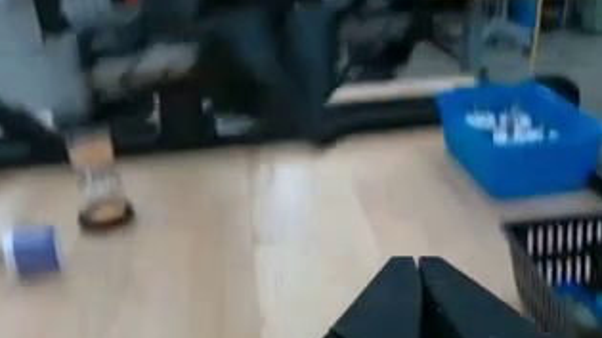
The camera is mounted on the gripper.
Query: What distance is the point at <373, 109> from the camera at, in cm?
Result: About 70.8 cm.
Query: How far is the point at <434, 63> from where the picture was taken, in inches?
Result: About 141.4 in.
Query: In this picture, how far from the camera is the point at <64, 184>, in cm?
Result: About 62.4 cm.
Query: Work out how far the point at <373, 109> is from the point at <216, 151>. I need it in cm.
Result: About 18.3 cm.
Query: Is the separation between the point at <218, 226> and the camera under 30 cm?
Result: Nope.
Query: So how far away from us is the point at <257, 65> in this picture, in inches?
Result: About 11.7 in.
